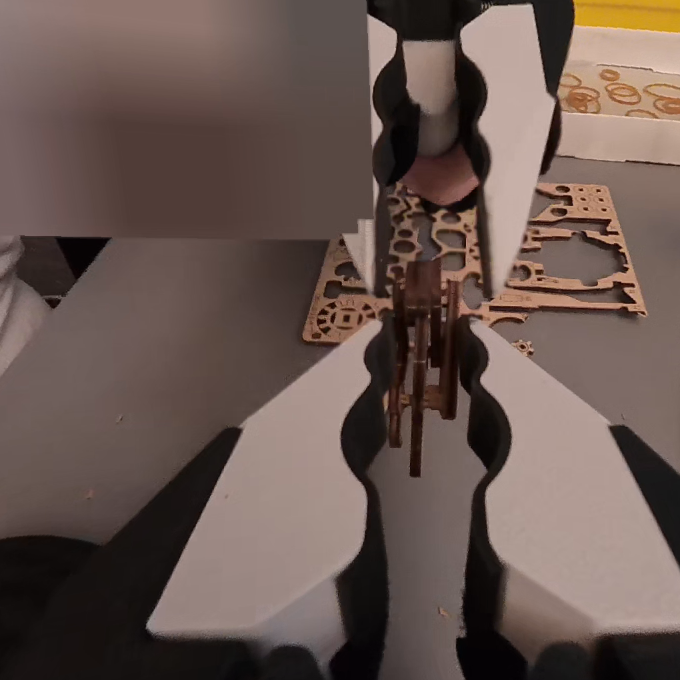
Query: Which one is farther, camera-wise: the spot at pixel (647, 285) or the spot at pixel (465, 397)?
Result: the spot at pixel (647, 285)
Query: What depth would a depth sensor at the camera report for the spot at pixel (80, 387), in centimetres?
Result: 27.6 cm
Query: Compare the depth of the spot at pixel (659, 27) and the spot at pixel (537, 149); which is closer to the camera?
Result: the spot at pixel (537, 149)
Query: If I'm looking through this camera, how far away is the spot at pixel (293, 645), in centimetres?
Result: 6.6 cm
